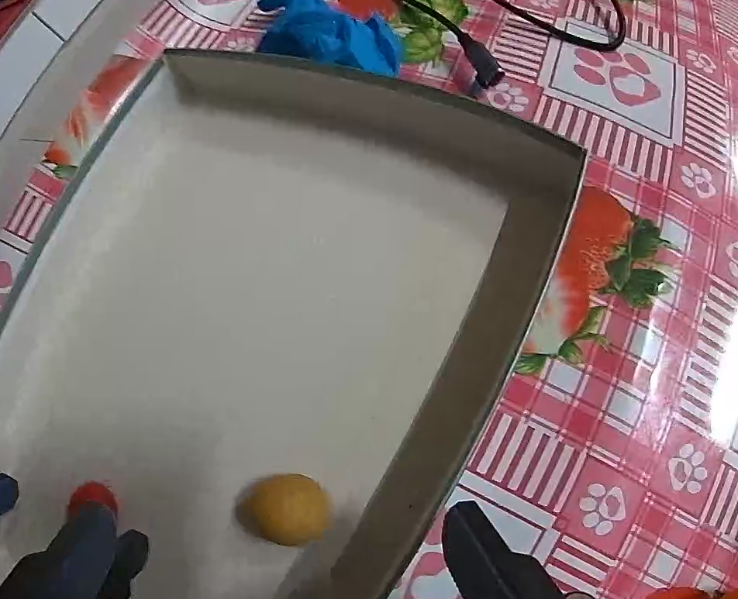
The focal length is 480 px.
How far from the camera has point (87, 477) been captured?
0.18 metres

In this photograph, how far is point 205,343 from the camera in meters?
0.19

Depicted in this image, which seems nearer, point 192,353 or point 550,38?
point 192,353

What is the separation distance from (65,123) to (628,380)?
11.75 inches

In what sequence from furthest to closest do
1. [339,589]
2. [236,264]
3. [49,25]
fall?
[49,25] → [236,264] → [339,589]

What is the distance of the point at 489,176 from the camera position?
0.20 metres

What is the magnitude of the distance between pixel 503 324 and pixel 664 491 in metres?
0.09

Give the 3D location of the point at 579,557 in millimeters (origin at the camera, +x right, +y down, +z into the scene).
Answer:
(82, 88, 144)

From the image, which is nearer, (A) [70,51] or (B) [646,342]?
(B) [646,342]

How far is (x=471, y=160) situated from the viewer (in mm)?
195

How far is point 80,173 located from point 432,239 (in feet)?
0.55

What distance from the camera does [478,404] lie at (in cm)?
16.4

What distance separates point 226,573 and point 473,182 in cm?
18.8

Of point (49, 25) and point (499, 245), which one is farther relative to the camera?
point (49, 25)

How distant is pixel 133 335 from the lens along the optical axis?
200 mm

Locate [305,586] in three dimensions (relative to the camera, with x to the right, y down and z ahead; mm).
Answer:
(-20, 106, 153)

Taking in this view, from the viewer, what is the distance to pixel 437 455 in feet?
0.53

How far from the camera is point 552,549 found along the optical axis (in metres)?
0.15

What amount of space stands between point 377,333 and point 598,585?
0.425 ft

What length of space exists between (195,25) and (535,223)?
234 millimetres

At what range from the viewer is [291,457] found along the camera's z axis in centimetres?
17.1

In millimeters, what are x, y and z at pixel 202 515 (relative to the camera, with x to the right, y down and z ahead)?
(-65, 86, 168)

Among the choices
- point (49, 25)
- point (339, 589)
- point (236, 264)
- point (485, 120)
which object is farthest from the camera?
point (49, 25)
